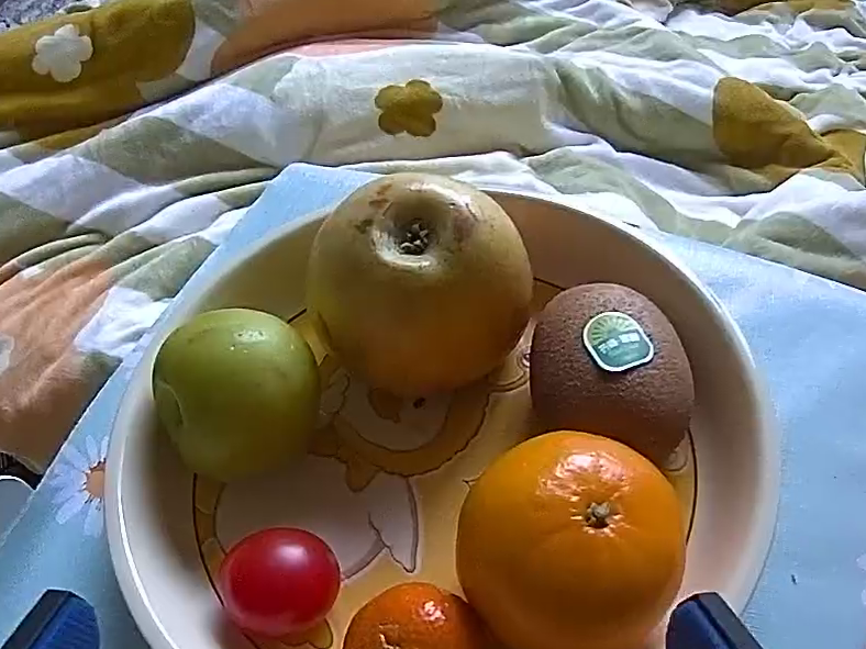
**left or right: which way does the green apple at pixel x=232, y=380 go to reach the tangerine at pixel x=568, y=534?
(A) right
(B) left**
A

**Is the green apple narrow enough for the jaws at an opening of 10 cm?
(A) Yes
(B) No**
A

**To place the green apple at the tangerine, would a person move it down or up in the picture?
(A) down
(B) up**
A

